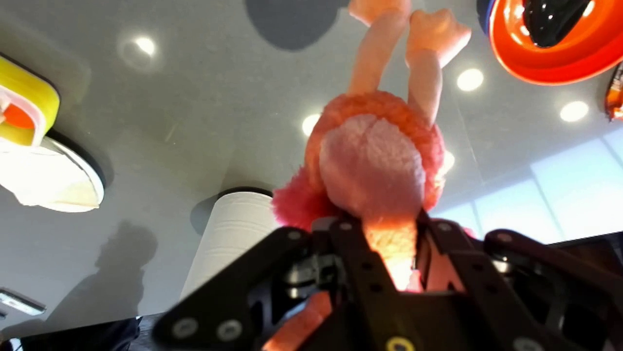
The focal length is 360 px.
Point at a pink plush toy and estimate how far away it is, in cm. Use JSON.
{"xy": [371, 176], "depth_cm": 14.7}
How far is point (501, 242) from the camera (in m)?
0.118
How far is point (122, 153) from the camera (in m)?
0.595
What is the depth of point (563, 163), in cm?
52.6
